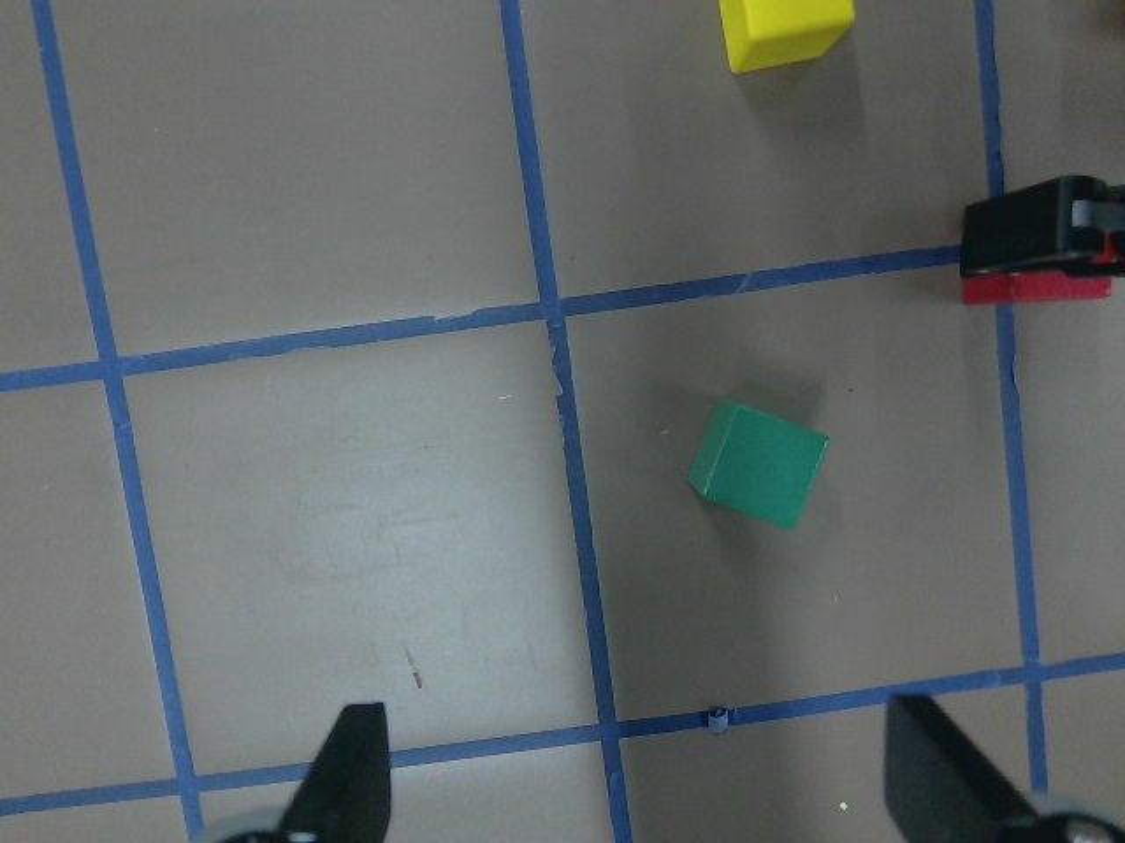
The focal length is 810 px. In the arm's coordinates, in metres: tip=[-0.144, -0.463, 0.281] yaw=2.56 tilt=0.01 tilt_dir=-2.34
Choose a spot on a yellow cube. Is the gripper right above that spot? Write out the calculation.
Yellow cube: pixel (770, 34)
Going straight down, the gripper lands at: (589, 479)
Error right in the image ~ 0.083 m
Error up in the image ~ 0.216 m
Image right, in the arm's axes = (cos(yaw), sin(yaw)) = (cos(2.56), sin(2.56)) = (-0.836, 0.549)
Image up, in the arm's axes = (-sin(yaw), cos(yaw)) = (-0.549, -0.836)
Move = error right * image right + error up * image up = 0.083 * (-0.836, 0.549) + 0.216 * (-0.549, -0.836) = (-0.188, -0.135) m
Target = tip + move = (-0.144, -0.463) + (-0.188, -0.135) = (-0.332, -0.598) m
Length of the move = sqrt((-0.188)**2 + (-0.135)**2) = 0.231 m
Lined up (within 0.02 m)? 0.231 >= 0.02, so no
